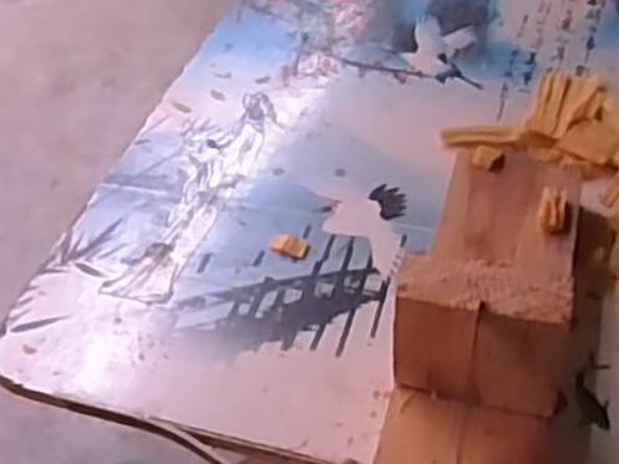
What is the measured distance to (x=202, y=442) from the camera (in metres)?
0.505

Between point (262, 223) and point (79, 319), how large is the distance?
0.143 m

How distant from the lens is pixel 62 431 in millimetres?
1091

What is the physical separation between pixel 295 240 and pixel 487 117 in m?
0.197

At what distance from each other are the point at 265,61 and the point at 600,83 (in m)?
0.280

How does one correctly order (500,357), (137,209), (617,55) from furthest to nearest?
(617,55)
(137,209)
(500,357)

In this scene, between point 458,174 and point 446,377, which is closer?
point 446,377

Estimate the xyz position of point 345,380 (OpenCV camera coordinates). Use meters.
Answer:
(0.021, 0.088, 0.524)

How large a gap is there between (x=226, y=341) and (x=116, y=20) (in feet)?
4.542

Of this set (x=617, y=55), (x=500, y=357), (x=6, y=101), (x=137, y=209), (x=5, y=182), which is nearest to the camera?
(x=500, y=357)

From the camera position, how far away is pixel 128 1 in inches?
73.04

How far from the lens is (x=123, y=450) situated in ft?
3.480

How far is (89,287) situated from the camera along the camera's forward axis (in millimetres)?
594

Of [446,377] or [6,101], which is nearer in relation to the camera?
[446,377]

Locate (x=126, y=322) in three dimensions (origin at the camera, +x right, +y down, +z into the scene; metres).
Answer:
(-0.118, 0.059, 0.569)

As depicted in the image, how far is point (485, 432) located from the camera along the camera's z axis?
0.452 m

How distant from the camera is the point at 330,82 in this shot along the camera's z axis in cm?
74.3

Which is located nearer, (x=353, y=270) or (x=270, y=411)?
(x=270, y=411)

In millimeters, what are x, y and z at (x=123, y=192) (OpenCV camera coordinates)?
(-138, -30, 658)

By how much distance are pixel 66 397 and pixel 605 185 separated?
38.3 cm

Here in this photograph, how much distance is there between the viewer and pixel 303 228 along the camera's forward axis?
0.621 meters

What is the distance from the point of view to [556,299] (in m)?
0.417
